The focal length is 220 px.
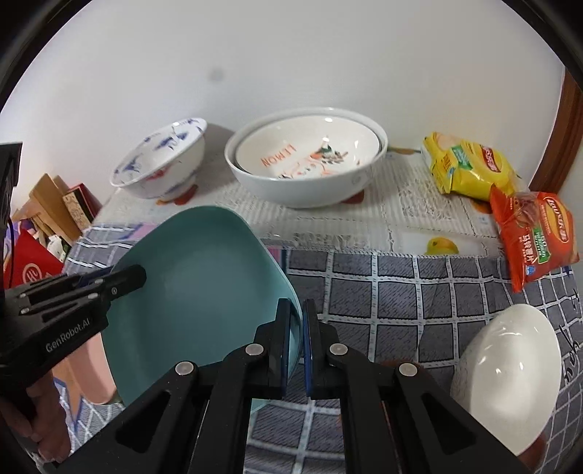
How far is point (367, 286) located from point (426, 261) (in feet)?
0.220

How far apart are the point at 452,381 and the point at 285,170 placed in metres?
0.311

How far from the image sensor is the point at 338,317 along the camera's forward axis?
0.593 ft

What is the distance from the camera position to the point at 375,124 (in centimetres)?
24.7

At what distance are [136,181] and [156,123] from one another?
209 millimetres

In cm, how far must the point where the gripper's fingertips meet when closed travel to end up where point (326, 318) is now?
6.2

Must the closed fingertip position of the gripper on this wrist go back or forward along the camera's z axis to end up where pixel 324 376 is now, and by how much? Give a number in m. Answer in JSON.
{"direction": "back", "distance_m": 0.063}

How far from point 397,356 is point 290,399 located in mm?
92

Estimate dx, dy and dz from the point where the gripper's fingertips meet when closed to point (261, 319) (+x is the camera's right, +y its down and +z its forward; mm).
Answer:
(-23, 8, 6)

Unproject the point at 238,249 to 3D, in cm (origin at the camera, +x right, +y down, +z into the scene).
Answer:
(-4.1, 0.0, 15.4)

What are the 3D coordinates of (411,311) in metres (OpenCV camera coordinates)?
(0.101, 0.055, 0.173)

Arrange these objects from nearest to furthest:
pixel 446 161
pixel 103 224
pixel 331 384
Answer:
pixel 331 384 < pixel 446 161 < pixel 103 224

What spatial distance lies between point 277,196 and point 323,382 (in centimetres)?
18.8

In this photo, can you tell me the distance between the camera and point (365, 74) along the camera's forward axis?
248 millimetres

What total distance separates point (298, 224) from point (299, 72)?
23.8cm

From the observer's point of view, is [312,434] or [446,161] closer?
[312,434]

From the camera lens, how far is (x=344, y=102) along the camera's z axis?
0.291 meters

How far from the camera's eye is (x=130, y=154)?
11.73 inches

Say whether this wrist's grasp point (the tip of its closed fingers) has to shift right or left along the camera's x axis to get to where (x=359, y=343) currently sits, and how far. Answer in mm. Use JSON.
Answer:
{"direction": "right", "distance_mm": 51}

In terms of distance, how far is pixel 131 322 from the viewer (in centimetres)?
13.7

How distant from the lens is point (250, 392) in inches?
2.41

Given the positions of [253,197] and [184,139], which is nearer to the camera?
[253,197]

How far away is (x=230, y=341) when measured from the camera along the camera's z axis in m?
0.136

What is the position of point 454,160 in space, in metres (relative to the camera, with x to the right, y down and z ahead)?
(0.201, -0.112, 0.217)

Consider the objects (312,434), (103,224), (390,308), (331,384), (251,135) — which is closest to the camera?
(331,384)

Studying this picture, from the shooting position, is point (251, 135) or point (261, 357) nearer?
point (261, 357)

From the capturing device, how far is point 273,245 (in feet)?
0.739
